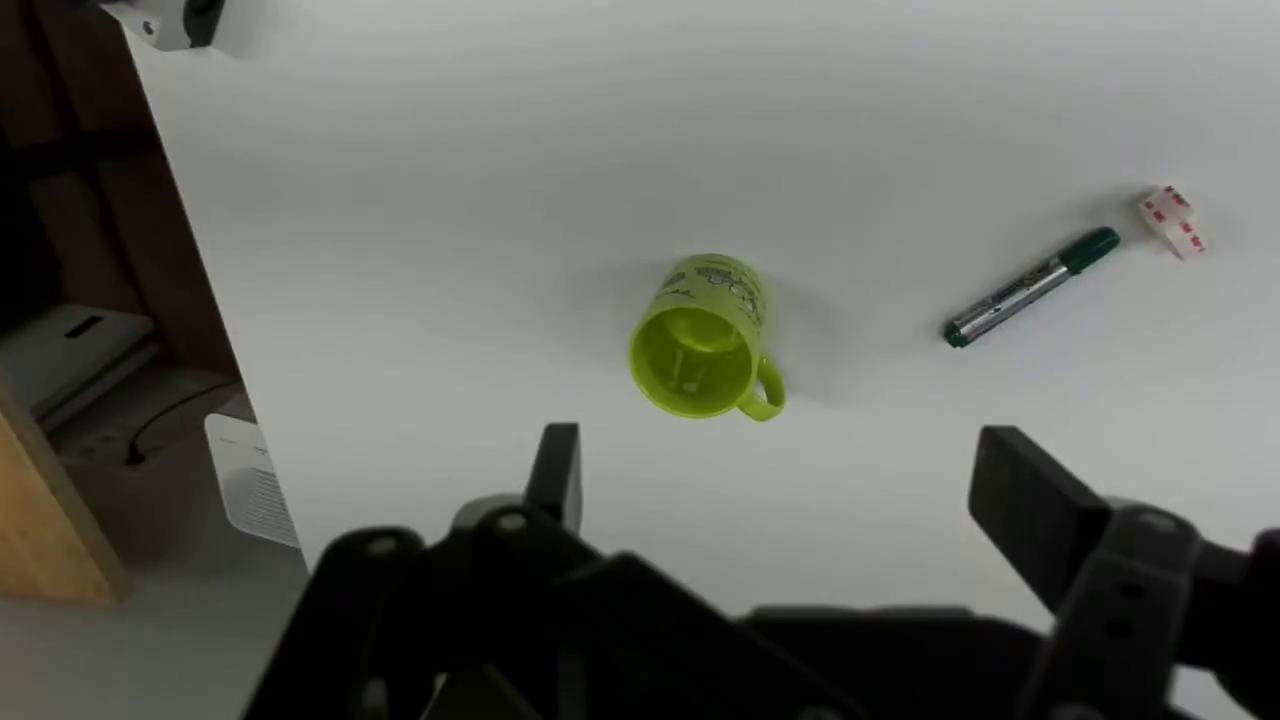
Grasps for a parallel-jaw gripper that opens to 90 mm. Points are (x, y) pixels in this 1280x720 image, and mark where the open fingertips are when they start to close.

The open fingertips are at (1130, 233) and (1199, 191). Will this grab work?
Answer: Yes

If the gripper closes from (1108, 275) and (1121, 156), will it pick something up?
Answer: No

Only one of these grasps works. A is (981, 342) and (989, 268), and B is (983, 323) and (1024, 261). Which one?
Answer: A

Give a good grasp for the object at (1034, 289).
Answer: [[998, 250], [1056, 305]]

